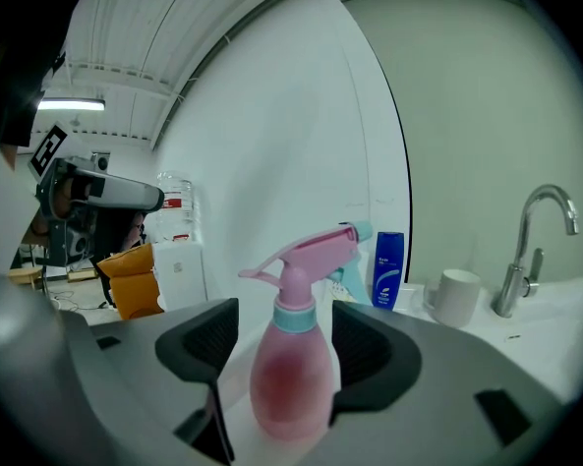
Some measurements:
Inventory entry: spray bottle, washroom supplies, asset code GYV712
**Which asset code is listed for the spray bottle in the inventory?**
GYV712

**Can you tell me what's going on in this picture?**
A gripper is positioned around a spray bottle near a sink, with a mug, another bottle and a workshop-like space in the background.

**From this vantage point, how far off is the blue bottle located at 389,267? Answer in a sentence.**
It's roughly 252 millimetres from the lens.

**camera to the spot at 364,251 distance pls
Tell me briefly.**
337 millimetres or so.

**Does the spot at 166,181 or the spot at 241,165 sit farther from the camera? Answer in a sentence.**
It would be the spot at 166,181.

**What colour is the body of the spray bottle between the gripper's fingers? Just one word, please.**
Pink

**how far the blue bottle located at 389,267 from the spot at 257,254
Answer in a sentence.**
The distance is about 451 millimetres.

